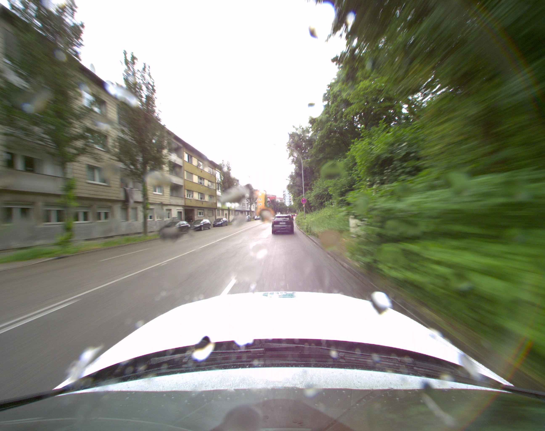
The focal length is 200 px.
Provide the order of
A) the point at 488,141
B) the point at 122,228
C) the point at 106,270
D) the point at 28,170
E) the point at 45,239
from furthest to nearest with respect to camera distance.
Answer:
the point at 122,228 → the point at 28,170 → the point at 45,239 → the point at 106,270 → the point at 488,141

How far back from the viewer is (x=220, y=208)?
4839 cm

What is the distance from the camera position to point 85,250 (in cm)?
1079

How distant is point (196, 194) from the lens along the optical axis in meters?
35.6

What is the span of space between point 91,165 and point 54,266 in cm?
1188

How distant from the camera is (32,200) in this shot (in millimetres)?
12367

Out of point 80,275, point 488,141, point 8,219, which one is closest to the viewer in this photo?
point 488,141

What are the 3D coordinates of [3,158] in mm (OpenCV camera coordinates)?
(-14618, -2945, 10924)

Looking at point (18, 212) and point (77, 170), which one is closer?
point (18, 212)

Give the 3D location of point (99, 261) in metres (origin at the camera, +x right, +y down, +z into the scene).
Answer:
(-6.93, 1.82, 8.02)

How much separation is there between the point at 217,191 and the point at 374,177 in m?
39.0

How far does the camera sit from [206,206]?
39.5 m

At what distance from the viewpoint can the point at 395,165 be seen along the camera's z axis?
35.9 ft

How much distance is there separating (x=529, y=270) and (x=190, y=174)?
3643 centimetres

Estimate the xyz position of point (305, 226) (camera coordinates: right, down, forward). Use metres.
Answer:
(2.37, 1.02, 16.58)

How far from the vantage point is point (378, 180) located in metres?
11.7

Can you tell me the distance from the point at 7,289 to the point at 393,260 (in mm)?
8829

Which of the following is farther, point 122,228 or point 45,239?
point 122,228

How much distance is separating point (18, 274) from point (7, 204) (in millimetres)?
8483

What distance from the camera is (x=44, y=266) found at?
7.80m

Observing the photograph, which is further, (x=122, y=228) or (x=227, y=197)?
(x=227, y=197)

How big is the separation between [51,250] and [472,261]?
48.5 ft

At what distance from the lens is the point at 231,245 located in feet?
35.4
